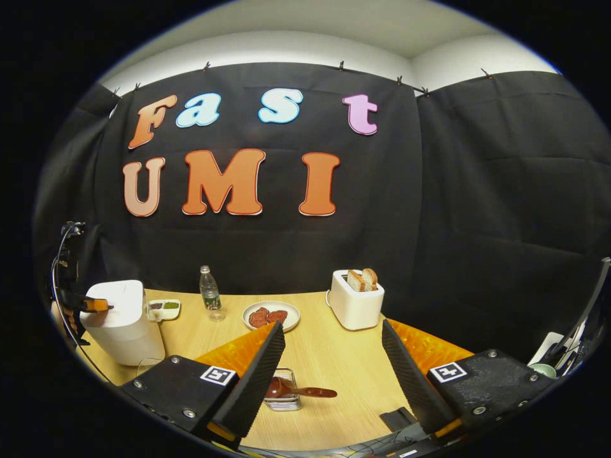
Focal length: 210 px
Locate a white toaster and estimate the distance from the camera (cm).
column 356, row 299, 52.7 cm

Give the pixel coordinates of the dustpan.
Not found.

What is the distance between the camera and the wooden table at column 329, row 362, in cm?
40.3 cm.

